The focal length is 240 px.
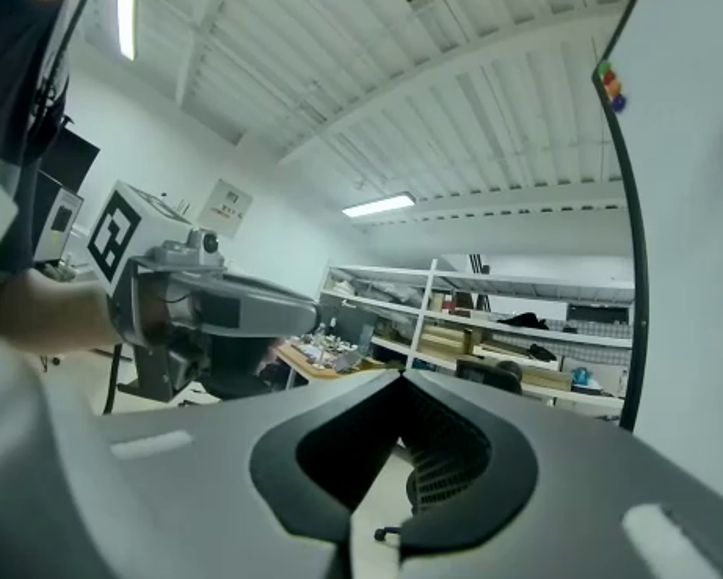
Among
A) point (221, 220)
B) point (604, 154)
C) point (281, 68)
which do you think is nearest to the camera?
point (604, 154)

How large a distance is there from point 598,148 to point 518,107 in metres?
0.756

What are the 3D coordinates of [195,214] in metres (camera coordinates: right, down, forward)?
(-1.840, -0.751, 2.291)

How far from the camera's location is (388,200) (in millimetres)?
2297

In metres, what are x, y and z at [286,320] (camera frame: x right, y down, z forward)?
(-0.052, 0.022, 0.163)

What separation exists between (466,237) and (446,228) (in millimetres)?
350

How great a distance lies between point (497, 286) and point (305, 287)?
2448 mm

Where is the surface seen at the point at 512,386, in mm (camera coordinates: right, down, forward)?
(557, 394, 773)

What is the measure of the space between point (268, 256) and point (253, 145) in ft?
4.608

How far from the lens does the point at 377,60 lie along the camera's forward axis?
120.5 cm

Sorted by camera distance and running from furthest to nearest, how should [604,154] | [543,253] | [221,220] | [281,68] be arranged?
[221,220] → [543,253] → [281,68] → [604,154]

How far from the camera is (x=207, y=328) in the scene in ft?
0.500

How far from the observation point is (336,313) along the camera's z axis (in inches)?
106.52

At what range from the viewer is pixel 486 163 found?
1794mm

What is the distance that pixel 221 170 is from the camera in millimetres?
2372

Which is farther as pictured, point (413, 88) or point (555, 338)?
point (555, 338)

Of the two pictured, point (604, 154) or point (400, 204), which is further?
point (400, 204)

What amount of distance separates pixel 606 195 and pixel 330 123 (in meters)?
2.626

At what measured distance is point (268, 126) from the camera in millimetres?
2305

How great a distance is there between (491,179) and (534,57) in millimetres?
1300

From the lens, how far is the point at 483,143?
62.19 inches

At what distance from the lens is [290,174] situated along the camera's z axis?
2.908 m
